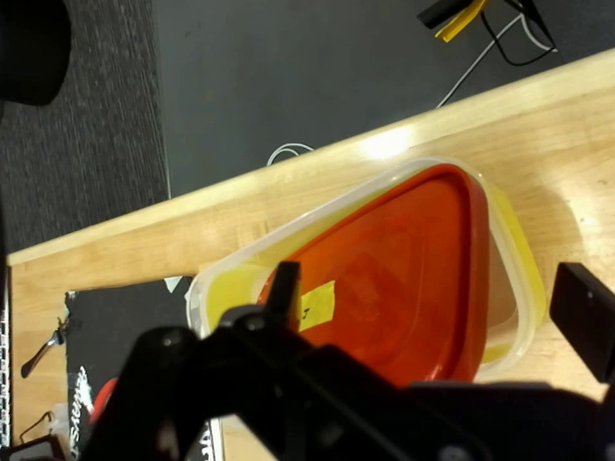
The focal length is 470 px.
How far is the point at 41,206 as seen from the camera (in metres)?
3.065

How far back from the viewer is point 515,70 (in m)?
1.174

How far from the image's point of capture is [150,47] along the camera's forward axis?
2295 mm

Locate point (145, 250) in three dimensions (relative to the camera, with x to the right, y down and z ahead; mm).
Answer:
(-175, 21, 522)

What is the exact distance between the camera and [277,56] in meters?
1.744

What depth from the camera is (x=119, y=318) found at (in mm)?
543

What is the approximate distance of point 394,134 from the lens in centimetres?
32.0

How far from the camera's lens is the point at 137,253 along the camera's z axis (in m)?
0.532

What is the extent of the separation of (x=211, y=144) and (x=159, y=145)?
38.1 cm

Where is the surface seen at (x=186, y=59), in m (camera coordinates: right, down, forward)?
(-0.531, -0.753, 2.112)

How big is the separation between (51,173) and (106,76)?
0.796 m

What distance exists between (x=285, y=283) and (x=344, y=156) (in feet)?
0.730

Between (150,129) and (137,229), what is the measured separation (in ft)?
6.204

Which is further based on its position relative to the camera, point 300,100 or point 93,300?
point 300,100

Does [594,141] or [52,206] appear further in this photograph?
[52,206]

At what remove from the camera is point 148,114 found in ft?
7.514

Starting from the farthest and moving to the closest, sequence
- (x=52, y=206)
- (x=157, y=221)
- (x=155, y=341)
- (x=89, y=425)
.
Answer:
(x=52, y=206)
(x=89, y=425)
(x=157, y=221)
(x=155, y=341)
